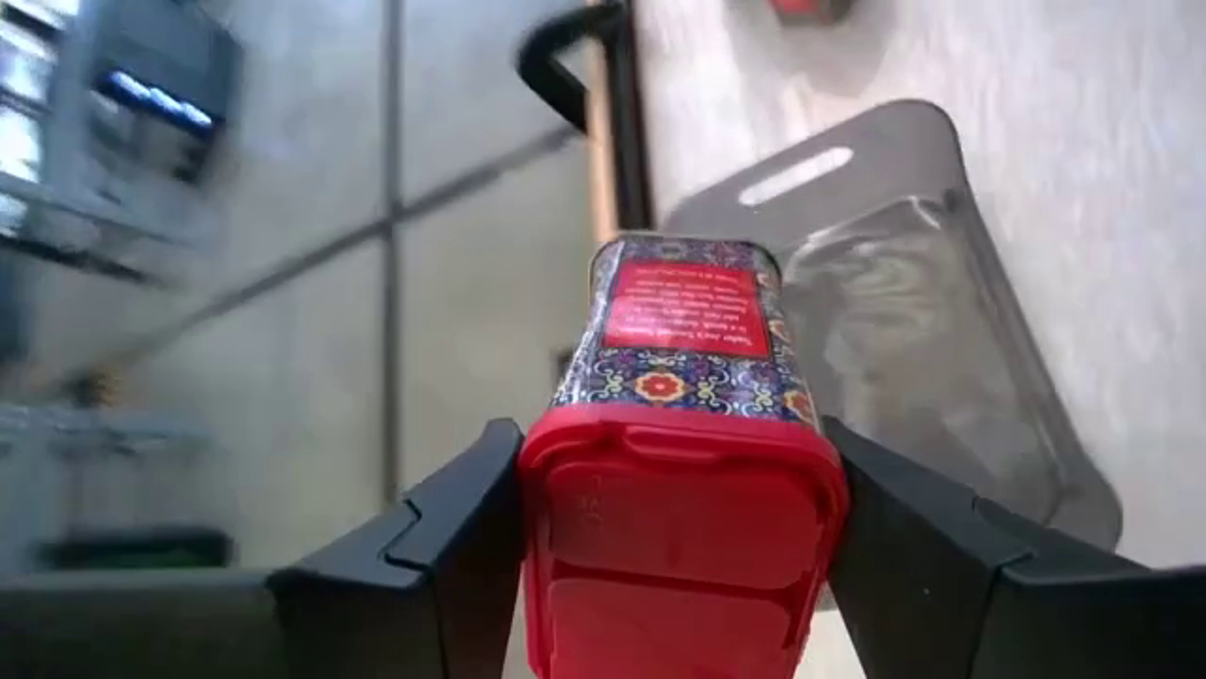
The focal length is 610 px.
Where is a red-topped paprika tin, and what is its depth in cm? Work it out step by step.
Location: (684, 487)
Opposite edges: (521, 456), (837, 456)
Apparent size = 837 - 521 = 316 px
Physical size ~ 4.3 cm
Depth = focal length * physical size / apparent size = 610 * 4.3 / 316 = 8.3 cm
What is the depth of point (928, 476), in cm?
8.0
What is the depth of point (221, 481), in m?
2.422
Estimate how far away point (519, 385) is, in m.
1.630
